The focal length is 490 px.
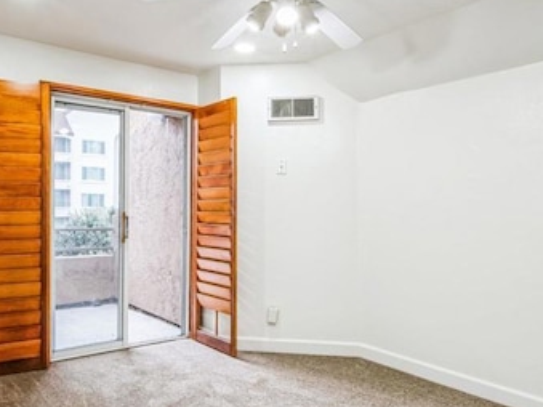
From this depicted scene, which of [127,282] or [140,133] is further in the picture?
[140,133]

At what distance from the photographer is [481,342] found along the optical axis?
316 cm

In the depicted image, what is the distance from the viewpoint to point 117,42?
374 centimetres

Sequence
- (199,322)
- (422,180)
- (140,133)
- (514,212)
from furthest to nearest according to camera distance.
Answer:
1. (140,133)
2. (199,322)
3. (422,180)
4. (514,212)

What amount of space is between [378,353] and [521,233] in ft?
4.81

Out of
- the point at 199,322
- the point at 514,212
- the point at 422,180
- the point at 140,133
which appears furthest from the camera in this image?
the point at 140,133

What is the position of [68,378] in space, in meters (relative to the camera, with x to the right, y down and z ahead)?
(-1.44, 1.25, 3.40)

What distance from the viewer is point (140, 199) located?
574 centimetres

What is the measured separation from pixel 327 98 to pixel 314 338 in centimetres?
200

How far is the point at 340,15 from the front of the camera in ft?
10.4

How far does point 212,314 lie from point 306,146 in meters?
1.71

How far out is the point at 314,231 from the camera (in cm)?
411

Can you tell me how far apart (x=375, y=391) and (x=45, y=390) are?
2.20 m

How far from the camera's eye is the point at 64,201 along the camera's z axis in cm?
458

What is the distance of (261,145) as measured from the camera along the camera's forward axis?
13.9 feet

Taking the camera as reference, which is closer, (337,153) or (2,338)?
(2,338)

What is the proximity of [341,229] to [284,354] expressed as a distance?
1.15 m

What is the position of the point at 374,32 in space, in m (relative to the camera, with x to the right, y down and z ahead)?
(0.69, -1.13, 3.43)

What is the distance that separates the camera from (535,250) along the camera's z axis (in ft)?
9.61

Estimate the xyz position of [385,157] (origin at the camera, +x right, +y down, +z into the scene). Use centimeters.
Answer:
(89, -35, 390)

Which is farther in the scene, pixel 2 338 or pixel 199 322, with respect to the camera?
pixel 199 322

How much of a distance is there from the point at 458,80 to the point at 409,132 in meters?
0.49

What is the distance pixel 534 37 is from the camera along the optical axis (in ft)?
9.42
